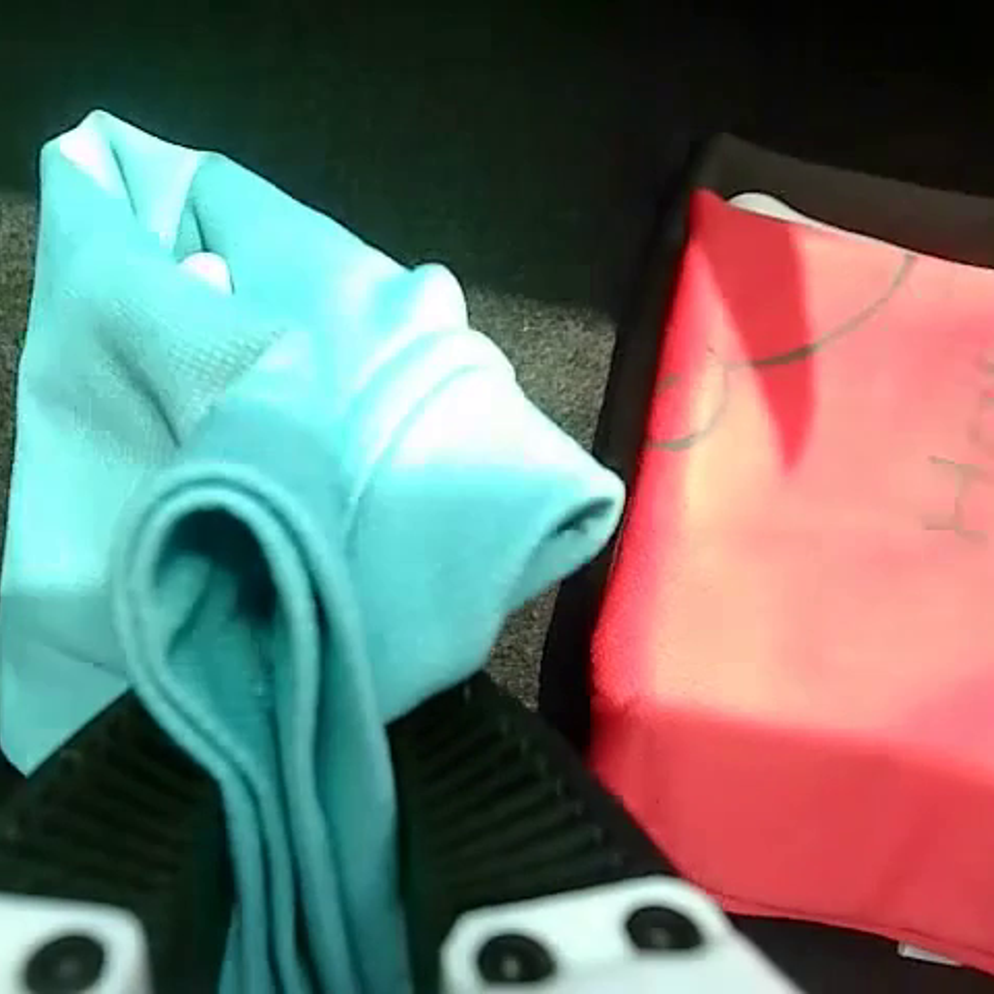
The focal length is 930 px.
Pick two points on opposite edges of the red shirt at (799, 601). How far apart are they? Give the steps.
Real size ≈ 17.6 cm
Opposite edges: (799, 162), (799, 918)
Size in the image = 918 - 162 = 756 px
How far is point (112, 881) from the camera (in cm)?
8.4
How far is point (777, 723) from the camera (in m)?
0.192
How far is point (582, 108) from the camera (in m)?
0.235
